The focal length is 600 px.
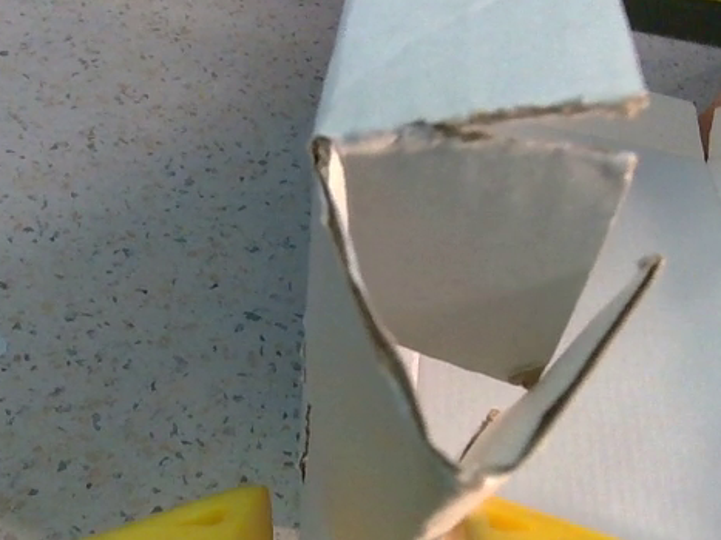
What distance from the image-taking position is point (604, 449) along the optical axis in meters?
0.184

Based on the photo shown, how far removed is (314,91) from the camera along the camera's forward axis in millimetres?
257

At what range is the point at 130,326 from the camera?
0.576 ft

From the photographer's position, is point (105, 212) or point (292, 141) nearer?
point (105, 212)

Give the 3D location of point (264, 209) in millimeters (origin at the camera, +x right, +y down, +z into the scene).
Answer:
(-34, -21, 214)

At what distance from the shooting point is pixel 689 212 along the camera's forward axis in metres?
0.262

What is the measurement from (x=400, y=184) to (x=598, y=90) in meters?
0.018

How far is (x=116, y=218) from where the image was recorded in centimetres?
19.6

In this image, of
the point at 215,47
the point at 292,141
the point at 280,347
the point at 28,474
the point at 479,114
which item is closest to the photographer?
the point at 479,114

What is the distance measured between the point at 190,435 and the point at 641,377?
14.8 centimetres

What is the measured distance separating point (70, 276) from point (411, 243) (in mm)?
149

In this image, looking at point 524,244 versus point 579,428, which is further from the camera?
point 579,428

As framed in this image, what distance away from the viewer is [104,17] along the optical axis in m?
0.251

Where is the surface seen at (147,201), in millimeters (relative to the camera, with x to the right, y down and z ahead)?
(-72, -23, 203)

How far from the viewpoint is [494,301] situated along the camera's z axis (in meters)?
0.070

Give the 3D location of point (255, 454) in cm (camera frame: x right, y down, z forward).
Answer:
(-2.9, 5.1, 16.3)

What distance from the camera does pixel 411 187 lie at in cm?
5.7

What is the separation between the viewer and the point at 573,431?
0.613 ft

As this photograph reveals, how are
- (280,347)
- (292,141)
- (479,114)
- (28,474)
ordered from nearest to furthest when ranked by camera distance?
1. (479,114)
2. (28,474)
3. (280,347)
4. (292,141)

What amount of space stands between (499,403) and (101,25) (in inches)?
8.47

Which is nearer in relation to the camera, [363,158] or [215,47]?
[363,158]

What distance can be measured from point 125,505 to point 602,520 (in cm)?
13.3

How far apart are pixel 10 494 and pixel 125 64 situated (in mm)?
167
